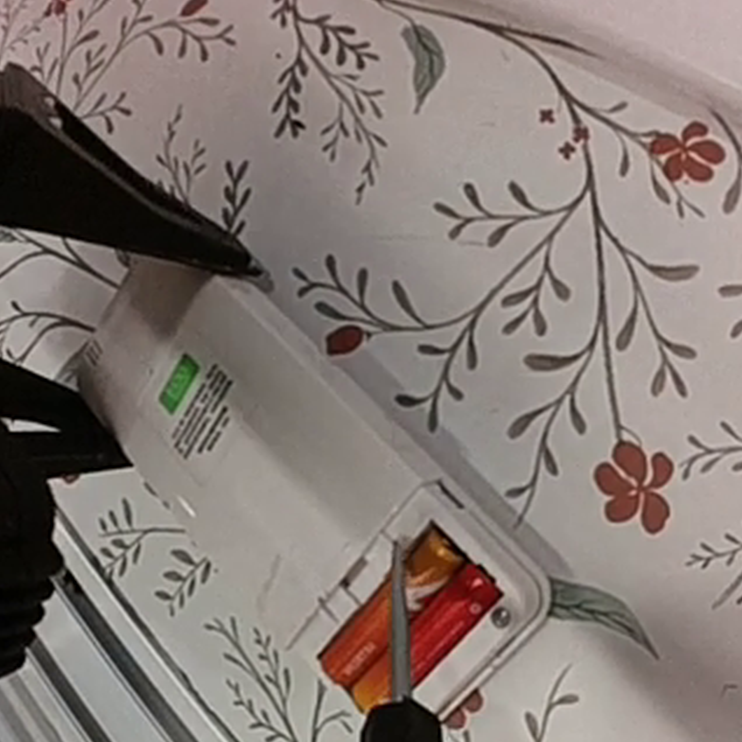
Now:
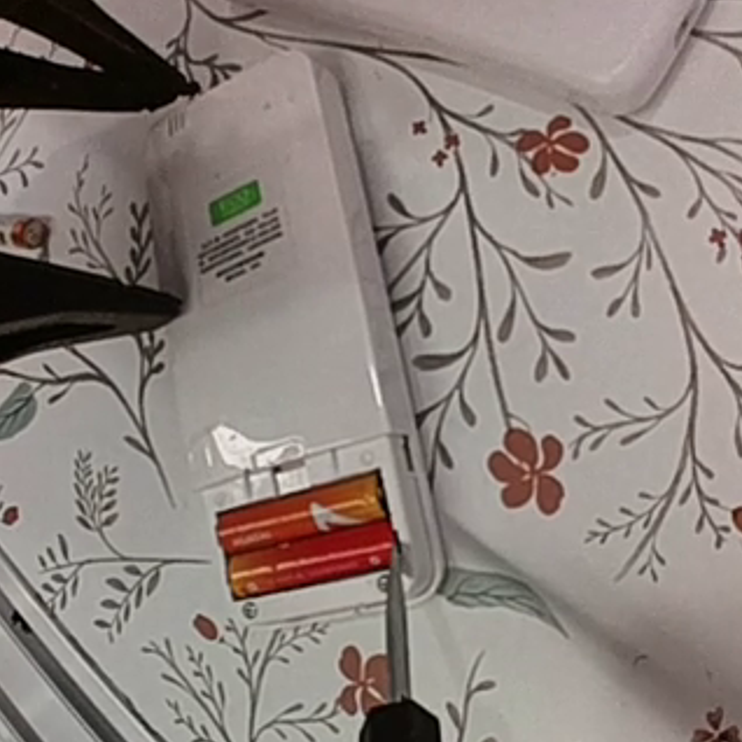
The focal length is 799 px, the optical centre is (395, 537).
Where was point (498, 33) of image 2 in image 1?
[644, 30]
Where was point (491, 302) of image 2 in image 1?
[611, 307]
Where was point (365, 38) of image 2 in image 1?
[494, 15]
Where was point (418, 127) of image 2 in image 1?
[546, 115]
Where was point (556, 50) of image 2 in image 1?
[705, 55]
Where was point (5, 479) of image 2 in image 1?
hidden
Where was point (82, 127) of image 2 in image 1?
[177, 76]
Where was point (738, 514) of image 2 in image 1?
out of view
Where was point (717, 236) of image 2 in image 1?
out of view
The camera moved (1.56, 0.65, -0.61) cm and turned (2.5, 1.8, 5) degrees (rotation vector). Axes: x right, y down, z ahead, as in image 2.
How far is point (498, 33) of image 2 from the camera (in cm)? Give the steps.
Same point in image 1: (644, 30)
Lens distortion: too large to triangulate
Depth: about 14.7 cm
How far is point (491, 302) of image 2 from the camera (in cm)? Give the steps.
Same point in image 1: (611, 307)
Lens distortion: too large to triangulate
Depth: about 17.0 cm
